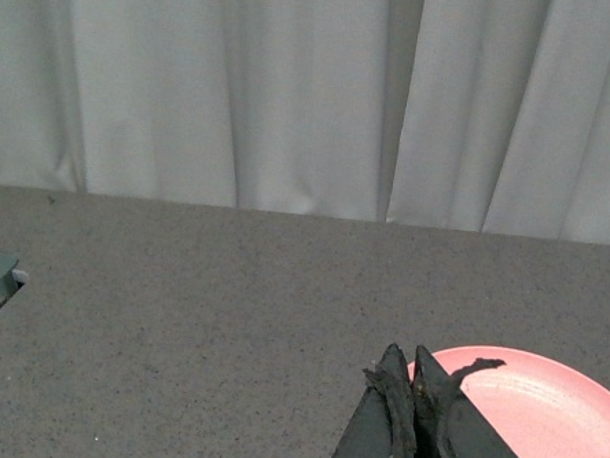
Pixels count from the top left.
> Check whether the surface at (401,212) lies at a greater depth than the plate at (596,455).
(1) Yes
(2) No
1
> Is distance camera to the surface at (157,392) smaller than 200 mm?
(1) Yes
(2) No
2
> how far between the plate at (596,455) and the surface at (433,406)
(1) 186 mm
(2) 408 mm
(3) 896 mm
2
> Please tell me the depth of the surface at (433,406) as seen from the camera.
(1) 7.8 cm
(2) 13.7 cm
1
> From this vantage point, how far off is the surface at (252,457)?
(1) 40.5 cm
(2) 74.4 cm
1
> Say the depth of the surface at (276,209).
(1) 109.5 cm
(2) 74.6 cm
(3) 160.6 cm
2
